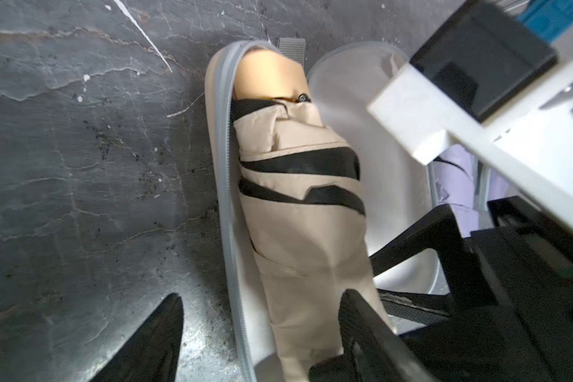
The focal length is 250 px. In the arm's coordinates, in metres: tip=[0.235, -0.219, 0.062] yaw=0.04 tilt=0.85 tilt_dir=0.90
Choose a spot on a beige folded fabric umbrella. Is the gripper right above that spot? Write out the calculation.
Beige folded fabric umbrella: pixel (300, 225)
Spot straight below the gripper: (205, 278)
Error right in the picture ≈ 0.017 m
Error up in the picture ≈ 0.029 m
Picture right, in the arm's axes = (cos(yaw), sin(yaw)) = (cos(0.04), sin(0.04)) = (0.999, 0.040)
Picture up, in the arm's axes = (-sin(yaw), cos(yaw)) = (-0.040, 0.999)
Move = error right × picture right + error up × picture up = 0.017 × (0.999, 0.040) + 0.029 × (-0.040, 0.999) = (0.016, 0.030) m
Goal = tip + move = (0.235, -0.219) + (0.016, 0.030) = (0.251, -0.189) m
Distance to move = √(0.016² + 0.030²) = 0.034 m
Lined up (within 0.02 m)? 0.034 ≥ 0.02, so no
